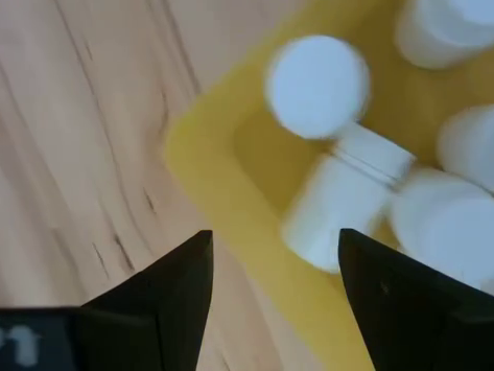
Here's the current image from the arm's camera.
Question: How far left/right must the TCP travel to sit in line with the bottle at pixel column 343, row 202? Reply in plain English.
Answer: The left-right offset of the bottle at pixel column 343, row 202 with respect to the end effector is 3 cm to the right.

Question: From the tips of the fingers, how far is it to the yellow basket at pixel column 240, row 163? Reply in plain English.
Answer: Straight-line range from the fingertips to the yellow basket at pixel column 240, row 163: 11 cm.

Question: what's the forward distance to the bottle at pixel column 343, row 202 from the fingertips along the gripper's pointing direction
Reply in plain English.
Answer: The along-axis distance from the fingertips to the bottle at pixel column 343, row 202 works out to 5 cm.

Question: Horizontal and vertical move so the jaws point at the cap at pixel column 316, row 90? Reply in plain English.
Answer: Aiming the tool tip at the cap at pixel column 316, row 90 without moving forward requires 1 cm to the right and 5 cm up.

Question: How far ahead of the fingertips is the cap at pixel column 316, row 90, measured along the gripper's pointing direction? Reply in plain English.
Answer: Moving straight along its axis, the tool tip reaches the level of the cap at pixel column 316, row 90 after 3 cm.

